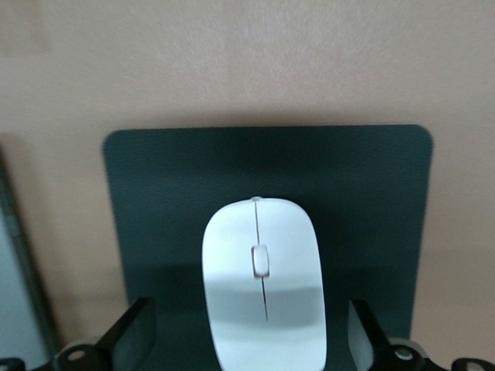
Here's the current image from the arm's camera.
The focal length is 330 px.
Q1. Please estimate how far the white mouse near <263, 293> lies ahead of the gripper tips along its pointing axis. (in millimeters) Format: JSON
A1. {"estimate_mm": 5}

